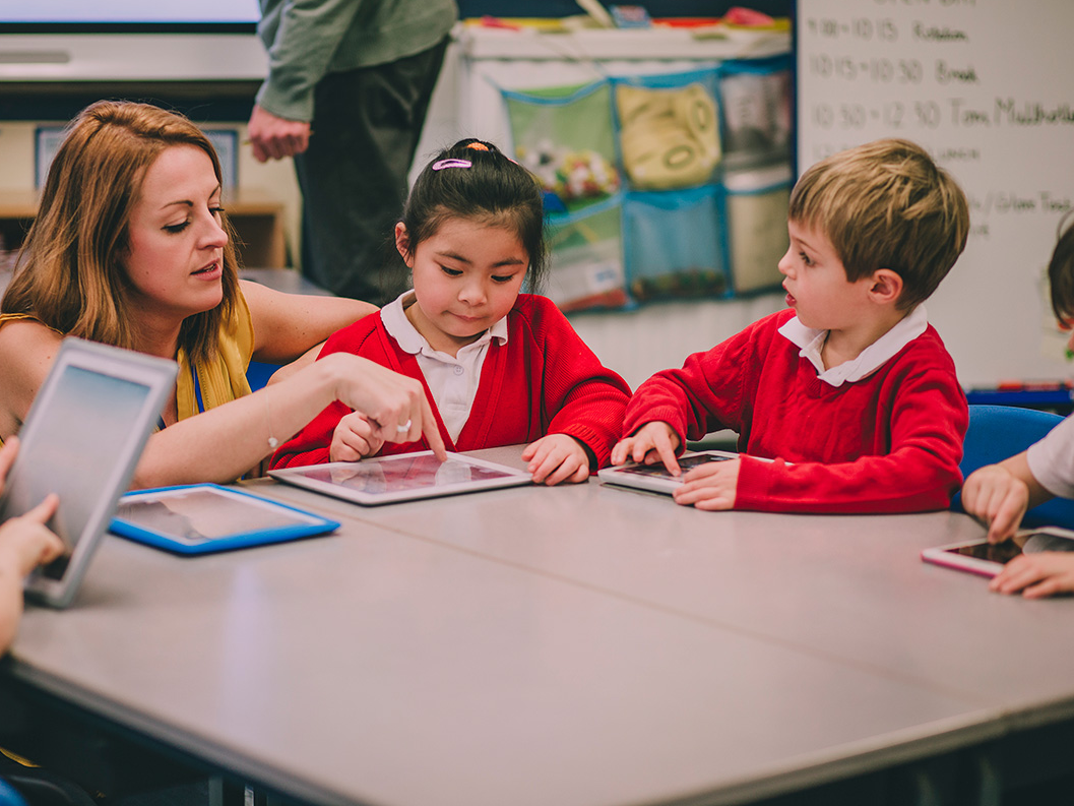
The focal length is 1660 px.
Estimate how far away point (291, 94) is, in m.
2.61
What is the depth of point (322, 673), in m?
1.27
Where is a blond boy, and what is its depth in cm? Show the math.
Position in the image: (831, 355)
Opposite edges: (744, 508), (934, 165)
Size in the image = √((934 − 744)² + (508 − 165)²) = 392 px
True size ≈ 43.4 cm
Distance = focal length × true size ÷ size in the image = 1660 × 43.4 ÷ 392 = 183.8 cm
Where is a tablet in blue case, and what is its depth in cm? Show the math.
Position in the image: (209, 518)
Opposite edges: (117, 516), (338, 523)
Size in the image = √((338 − 117)² + (523 − 516)²) = 221 px
True size ≈ 21.4 cm
Distance = focal length × true size ÷ size in the image = 1660 × 21.4 ÷ 221 = 160.7 cm
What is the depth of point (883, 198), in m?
1.81
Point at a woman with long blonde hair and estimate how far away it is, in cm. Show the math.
Position in the image: (172, 306)
Opposite edges: (40, 207), (439, 449)
Size in the image = √((439 − 40)² + (449 − 207)²) = 467 px
True size ≈ 54.1 cm
Distance = focal length × true size ÷ size in the image = 1660 × 54.1 ÷ 467 = 192.3 cm
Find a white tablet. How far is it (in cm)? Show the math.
Position in the image: (81, 452)
Opposite edges: (27, 594), (121, 351)
Size in the image = √((121 − 27)² + (594 − 351)²) = 261 px
True size ≈ 22.2 cm
Distance = focal length × true size ÷ size in the image = 1660 × 22.2 ÷ 261 = 141.2 cm
